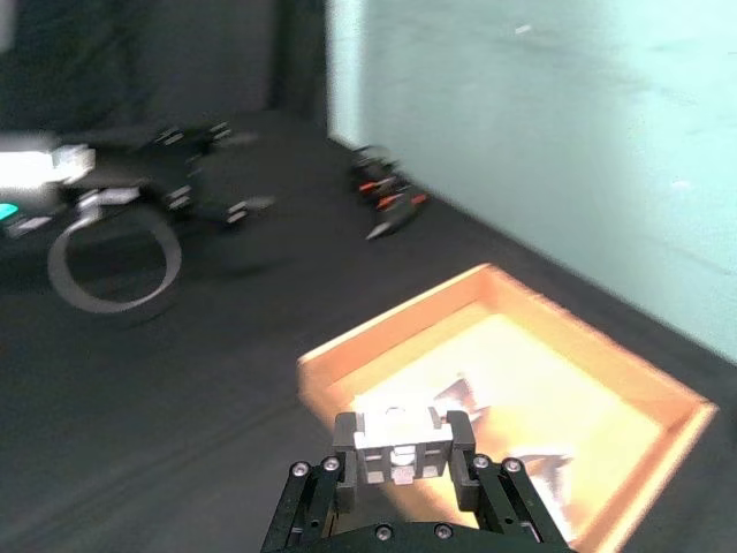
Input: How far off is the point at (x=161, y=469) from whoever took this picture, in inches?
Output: 10.9 in
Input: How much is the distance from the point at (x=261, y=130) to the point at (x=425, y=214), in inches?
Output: 13.3 in
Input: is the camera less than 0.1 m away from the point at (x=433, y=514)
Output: no
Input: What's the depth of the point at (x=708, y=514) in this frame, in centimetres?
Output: 28.9 cm
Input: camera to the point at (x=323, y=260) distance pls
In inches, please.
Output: 18.4 in
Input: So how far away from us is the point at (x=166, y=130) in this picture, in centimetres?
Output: 37.0 cm
